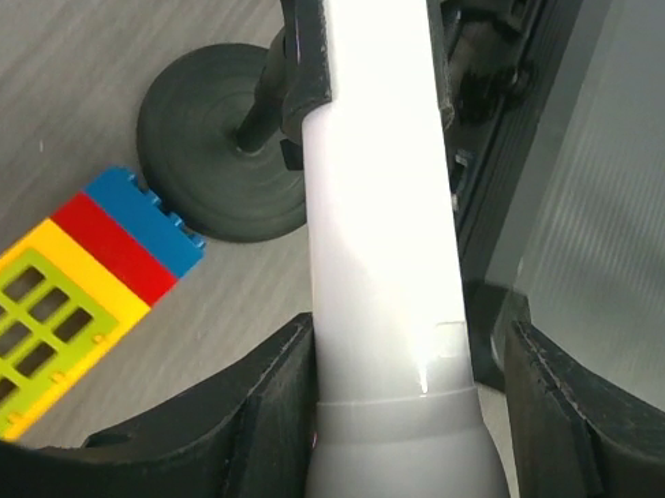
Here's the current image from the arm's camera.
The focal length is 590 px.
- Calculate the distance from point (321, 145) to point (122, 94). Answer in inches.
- ~10 in
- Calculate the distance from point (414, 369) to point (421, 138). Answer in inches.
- ~2 in
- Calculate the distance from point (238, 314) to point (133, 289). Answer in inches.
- ~3 in
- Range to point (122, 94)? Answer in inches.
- ~13 in
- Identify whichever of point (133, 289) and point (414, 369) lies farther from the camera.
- point (133, 289)
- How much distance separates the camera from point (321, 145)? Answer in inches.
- ~5 in
